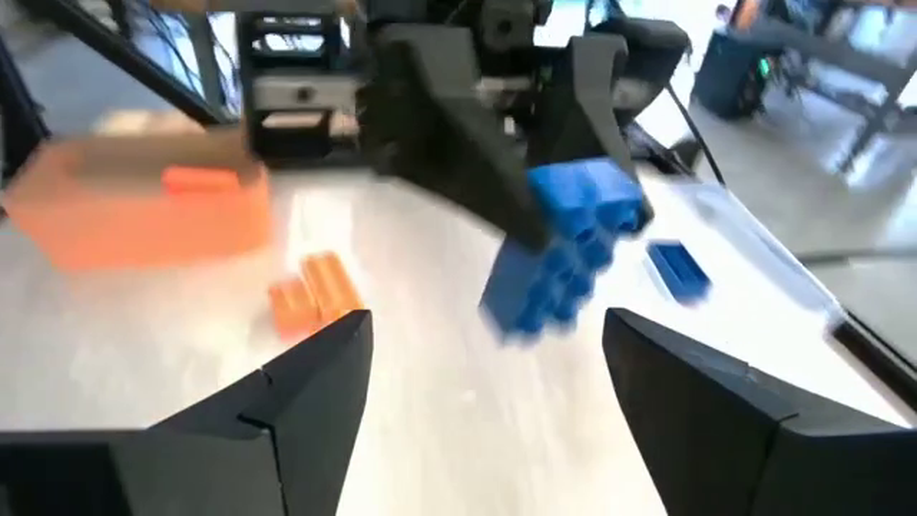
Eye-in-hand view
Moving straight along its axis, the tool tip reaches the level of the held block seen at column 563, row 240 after 3.2 centimetres.
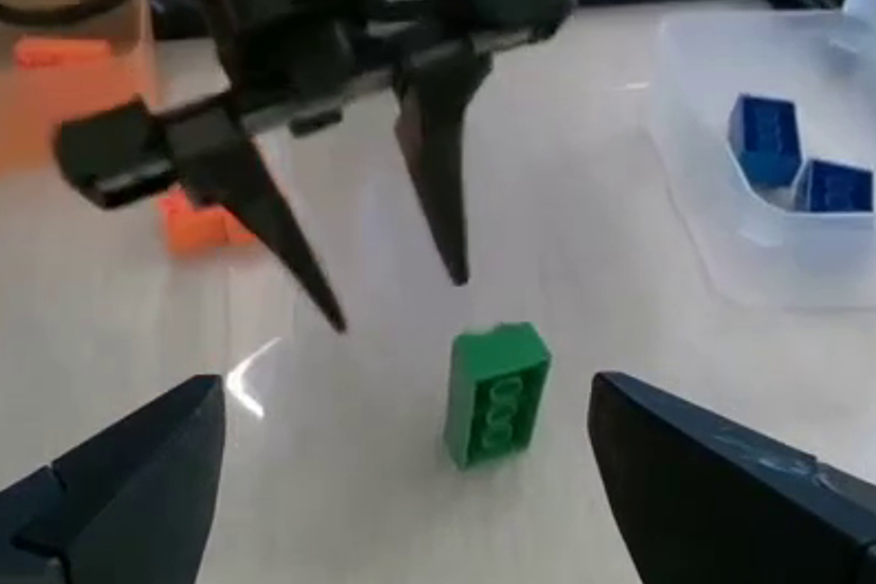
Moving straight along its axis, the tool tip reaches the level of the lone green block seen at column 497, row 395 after 13.8 centimetres.
